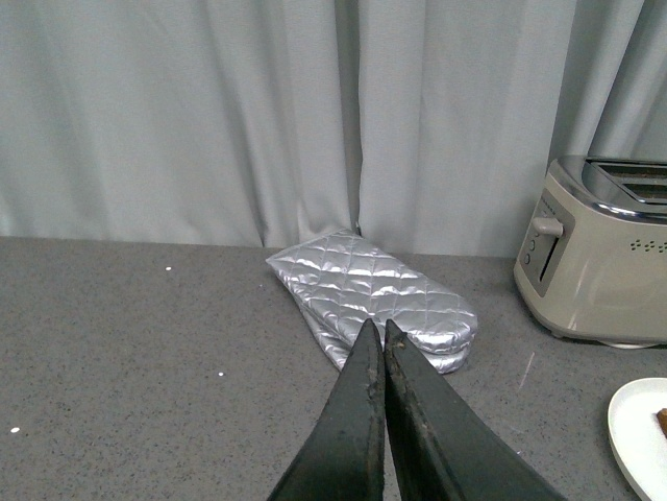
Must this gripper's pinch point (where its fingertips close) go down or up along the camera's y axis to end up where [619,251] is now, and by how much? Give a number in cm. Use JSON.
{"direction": "up", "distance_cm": 2.4}

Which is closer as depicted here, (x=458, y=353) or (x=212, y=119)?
(x=458, y=353)

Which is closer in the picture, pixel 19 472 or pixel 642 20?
pixel 19 472

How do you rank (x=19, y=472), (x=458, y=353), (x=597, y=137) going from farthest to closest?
(x=597, y=137) > (x=458, y=353) > (x=19, y=472)

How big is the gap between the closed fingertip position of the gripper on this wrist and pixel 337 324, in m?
0.366

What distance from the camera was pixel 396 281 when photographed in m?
0.546

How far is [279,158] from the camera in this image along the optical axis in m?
0.597

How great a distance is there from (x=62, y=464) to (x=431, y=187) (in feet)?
1.764

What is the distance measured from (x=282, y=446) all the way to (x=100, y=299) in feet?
1.093

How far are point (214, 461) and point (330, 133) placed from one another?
407 mm

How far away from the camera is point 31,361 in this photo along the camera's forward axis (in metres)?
0.455

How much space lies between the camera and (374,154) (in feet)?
1.852

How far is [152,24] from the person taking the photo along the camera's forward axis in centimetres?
49.8

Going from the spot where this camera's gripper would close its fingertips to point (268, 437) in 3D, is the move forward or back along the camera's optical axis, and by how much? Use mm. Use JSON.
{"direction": "forward", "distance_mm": 287}

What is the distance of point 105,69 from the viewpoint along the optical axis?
529mm

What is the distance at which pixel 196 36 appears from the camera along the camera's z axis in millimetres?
503

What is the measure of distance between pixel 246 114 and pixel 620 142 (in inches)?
20.30

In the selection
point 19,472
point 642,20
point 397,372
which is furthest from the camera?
point 642,20

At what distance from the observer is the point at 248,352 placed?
18.93 inches

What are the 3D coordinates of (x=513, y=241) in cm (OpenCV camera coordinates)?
(28.0, -2.3, 64.6)

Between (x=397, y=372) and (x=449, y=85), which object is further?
(x=449, y=85)

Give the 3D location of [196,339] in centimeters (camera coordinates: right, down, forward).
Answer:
(-16.2, 9.9, 49.4)

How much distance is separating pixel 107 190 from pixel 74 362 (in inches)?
11.00

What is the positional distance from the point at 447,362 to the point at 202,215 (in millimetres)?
418

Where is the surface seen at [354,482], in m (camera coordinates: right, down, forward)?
(0.003, 0.031, 0.056)

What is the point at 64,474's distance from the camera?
35.4 centimetres

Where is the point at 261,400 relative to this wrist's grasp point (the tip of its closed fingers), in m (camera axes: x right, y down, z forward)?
(-0.084, 0.128, 0.323)
